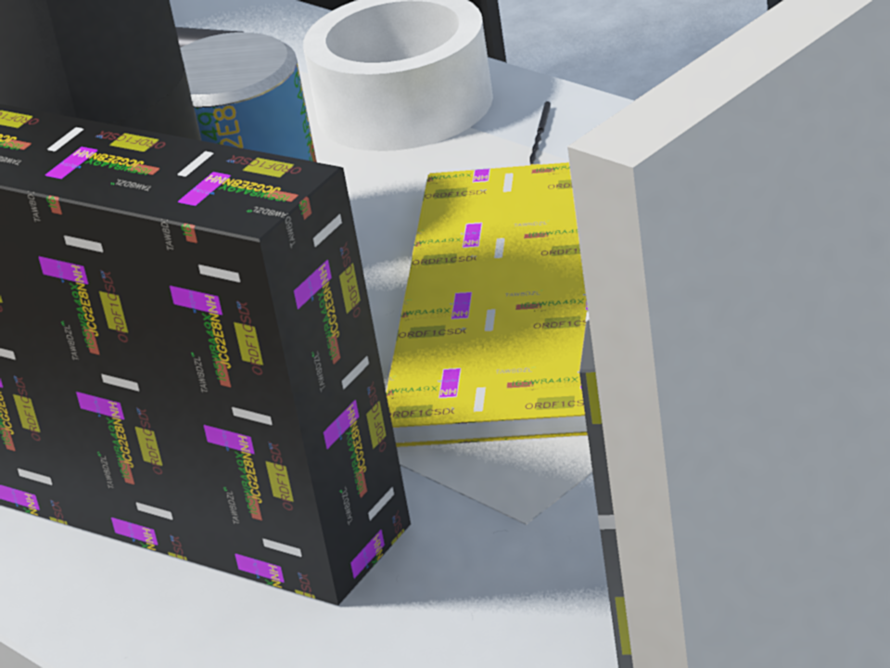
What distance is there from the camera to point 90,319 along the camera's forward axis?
3.102ft

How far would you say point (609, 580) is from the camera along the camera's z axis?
2.765ft

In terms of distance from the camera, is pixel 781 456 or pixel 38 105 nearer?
pixel 781 456

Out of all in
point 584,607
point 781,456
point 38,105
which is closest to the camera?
point 781,456

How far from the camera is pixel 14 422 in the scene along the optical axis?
101.4 centimetres

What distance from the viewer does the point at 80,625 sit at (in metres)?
0.98

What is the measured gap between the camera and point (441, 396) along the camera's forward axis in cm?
105.7

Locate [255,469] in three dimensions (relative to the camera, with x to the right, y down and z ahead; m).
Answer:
(-0.077, 0.055, 0.942)

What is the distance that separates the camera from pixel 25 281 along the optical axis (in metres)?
0.95

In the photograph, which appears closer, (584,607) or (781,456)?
(781,456)

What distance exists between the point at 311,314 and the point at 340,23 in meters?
0.45

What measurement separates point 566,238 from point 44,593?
0.32 m

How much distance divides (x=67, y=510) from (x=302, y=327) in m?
0.19

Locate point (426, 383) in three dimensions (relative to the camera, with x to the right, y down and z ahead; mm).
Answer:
(-8, 23, 1067)

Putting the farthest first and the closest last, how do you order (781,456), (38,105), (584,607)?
(38,105) → (584,607) → (781,456)

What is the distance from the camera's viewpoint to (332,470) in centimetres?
93.9

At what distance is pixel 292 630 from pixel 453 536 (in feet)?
0.28

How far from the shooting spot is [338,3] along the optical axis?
2.45 meters

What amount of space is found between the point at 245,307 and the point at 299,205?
1.76 inches

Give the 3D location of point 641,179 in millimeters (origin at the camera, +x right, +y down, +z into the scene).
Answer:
(45, -36, 537)

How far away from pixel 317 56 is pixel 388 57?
2.91 inches

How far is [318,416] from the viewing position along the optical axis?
922 mm
